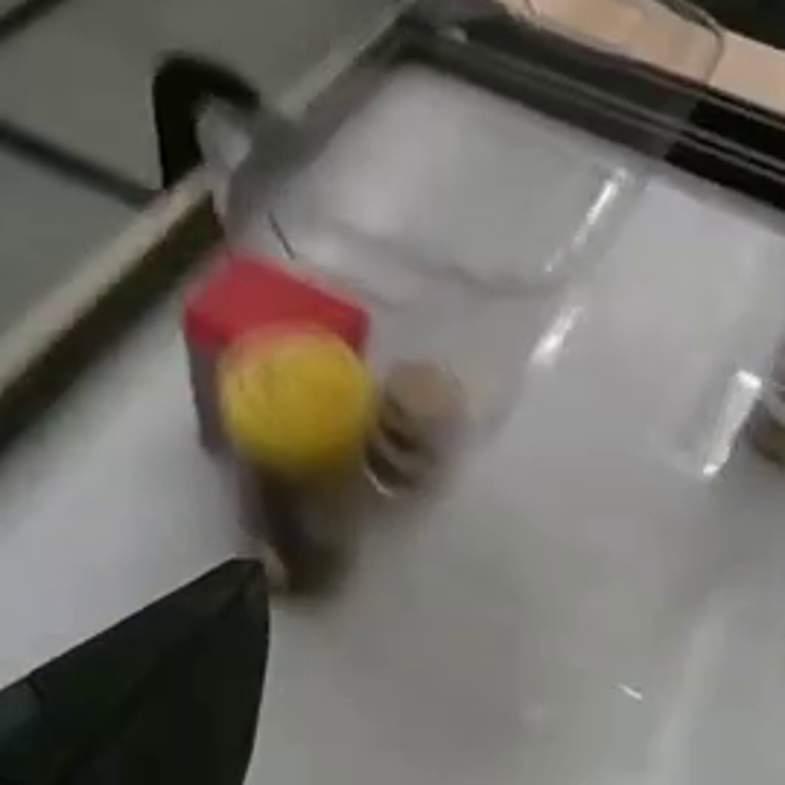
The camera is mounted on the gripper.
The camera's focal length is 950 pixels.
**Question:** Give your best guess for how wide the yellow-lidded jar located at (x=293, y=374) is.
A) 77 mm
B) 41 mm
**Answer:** B) 41 mm

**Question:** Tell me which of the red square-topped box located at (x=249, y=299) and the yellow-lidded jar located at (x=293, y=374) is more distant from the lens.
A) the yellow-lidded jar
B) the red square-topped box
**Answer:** B) the red square-topped box

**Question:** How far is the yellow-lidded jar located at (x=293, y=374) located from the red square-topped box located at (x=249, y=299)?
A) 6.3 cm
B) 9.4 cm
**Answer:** A) 6.3 cm

